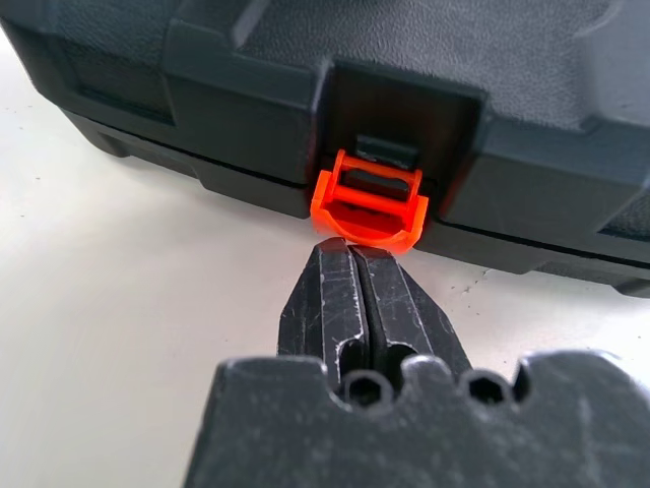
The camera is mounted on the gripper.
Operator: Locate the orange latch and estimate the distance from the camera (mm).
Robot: x=368, y=200, 99 mm
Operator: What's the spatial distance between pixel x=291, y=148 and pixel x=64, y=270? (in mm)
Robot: 87
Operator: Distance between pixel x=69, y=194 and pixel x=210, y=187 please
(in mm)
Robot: 52
